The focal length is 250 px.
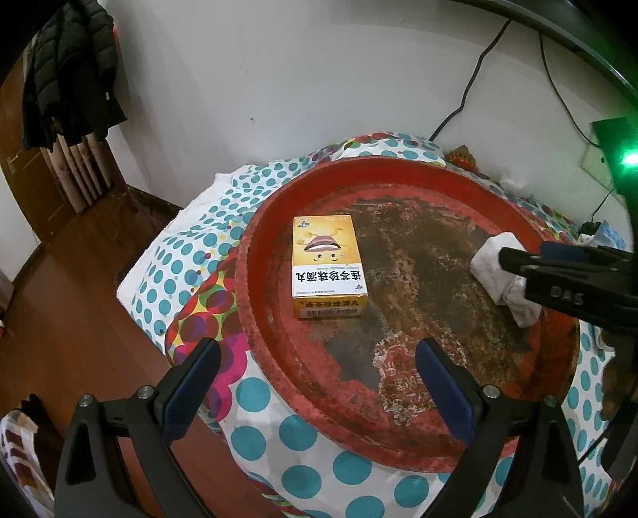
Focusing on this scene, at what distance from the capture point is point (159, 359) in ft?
2.524

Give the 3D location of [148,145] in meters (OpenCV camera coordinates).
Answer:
(-0.861, -0.633, 0.903)

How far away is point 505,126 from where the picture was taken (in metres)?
0.273

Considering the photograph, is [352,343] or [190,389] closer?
[190,389]

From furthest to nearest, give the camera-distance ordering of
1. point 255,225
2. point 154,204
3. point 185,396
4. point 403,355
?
point 154,204 > point 255,225 > point 403,355 > point 185,396

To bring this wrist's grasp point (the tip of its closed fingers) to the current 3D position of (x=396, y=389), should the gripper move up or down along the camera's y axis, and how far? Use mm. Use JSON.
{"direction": "down", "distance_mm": 46}

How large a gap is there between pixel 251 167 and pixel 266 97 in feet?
0.699

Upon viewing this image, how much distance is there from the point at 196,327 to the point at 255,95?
572 mm

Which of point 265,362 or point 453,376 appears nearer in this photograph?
point 453,376

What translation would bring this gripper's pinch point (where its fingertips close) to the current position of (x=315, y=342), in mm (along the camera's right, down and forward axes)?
(-2, 17, 40)

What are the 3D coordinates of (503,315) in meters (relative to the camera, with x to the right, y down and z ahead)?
(0.172, 0.042, 0.178)

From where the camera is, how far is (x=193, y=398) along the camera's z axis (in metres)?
0.075

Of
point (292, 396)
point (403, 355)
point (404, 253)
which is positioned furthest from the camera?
point (404, 253)

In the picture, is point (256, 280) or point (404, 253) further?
point (404, 253)

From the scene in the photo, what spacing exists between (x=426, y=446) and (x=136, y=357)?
3.517 feet

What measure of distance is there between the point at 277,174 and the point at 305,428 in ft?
1.770

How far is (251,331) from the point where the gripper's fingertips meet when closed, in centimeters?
3.9

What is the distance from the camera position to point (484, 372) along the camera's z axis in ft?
0.483

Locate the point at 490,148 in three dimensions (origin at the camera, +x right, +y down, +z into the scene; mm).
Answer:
(308, -217, 319)

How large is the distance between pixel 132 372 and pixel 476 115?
1.306 meters

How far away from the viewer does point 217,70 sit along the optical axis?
458 millimetres

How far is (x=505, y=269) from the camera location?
5.94 inches

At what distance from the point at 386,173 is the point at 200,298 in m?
0.260

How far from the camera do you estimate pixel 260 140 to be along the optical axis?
1.926 feet

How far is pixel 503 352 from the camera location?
0.509ft

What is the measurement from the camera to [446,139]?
35.9 centimetres

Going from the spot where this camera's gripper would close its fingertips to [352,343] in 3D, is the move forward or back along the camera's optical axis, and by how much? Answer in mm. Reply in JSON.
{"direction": "forward", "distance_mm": 39}
